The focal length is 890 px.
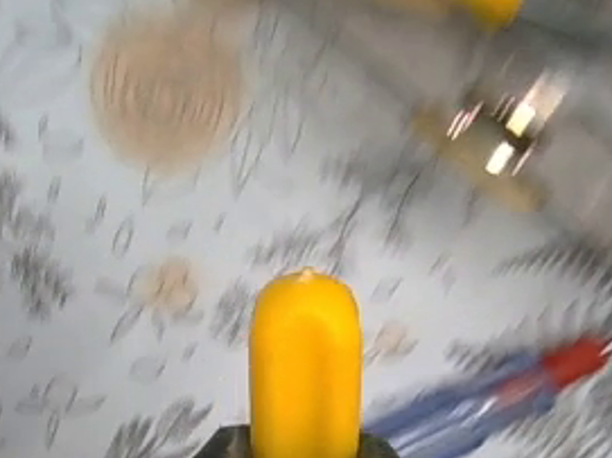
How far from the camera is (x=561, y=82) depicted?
27.0cm

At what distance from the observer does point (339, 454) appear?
12.9cm

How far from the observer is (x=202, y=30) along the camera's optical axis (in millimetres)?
243

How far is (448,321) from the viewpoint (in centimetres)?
26.2

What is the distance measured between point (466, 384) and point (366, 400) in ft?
0.10

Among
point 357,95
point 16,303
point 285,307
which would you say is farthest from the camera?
point 357,95

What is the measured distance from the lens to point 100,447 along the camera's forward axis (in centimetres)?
23.8

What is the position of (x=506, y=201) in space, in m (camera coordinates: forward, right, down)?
(0.266, 0.060, -0.008)

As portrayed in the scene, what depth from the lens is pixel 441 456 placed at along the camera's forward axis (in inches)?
10.21

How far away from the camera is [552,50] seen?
0.880 ft

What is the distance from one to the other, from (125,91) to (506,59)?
0.360 feet

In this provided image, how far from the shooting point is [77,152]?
0.23m

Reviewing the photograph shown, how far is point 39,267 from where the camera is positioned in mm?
233

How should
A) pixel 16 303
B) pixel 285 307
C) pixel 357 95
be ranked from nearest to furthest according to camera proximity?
1. pixel 285 307
2. pixel 16 303
3. pixel 357 95

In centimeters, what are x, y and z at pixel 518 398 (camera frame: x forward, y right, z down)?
(25.2, 6.2, 4.9)

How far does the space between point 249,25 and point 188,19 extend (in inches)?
0.64

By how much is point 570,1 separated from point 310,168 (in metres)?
0.09

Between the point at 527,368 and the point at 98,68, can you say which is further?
the point at 527,368

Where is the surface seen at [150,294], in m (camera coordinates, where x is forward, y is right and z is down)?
(0.240, -0.042, 0.018)

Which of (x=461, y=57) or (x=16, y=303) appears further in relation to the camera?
(x=461, y=57)

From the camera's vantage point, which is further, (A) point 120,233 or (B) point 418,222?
(B) point 418,222

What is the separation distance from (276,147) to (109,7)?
0.06m

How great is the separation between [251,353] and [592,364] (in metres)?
0.16
